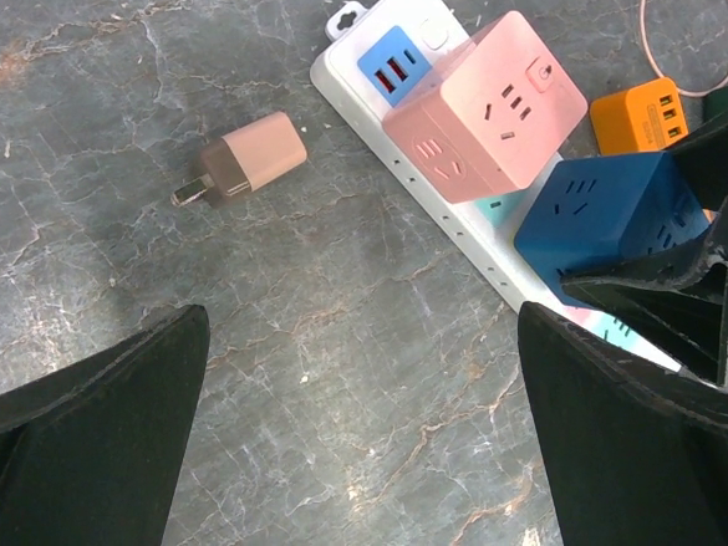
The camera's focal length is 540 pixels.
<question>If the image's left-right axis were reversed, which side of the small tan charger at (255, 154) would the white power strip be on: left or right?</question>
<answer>left</answer>
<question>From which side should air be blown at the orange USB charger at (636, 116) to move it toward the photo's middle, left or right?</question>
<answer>right</answer>
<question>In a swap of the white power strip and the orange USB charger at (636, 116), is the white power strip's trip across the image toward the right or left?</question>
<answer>right</answer>
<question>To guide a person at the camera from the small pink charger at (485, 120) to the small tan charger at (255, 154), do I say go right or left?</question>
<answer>left</answer>
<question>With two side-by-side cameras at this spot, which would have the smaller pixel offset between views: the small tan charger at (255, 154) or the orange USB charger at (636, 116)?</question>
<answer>the orange USB charger</answer>
